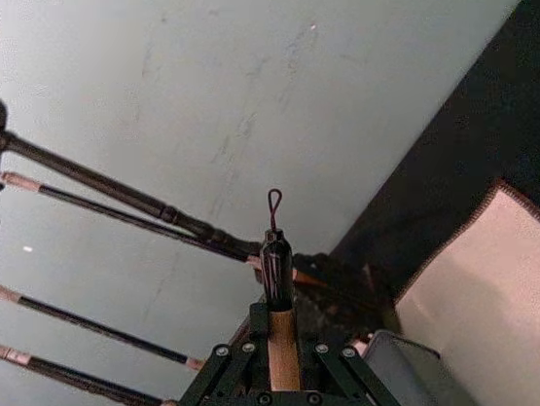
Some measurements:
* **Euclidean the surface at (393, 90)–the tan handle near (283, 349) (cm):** 32
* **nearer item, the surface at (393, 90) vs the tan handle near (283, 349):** tan handle near (283, 349)
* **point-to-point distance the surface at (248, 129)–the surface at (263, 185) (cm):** 7
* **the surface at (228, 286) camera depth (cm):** 54
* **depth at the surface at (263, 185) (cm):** 45
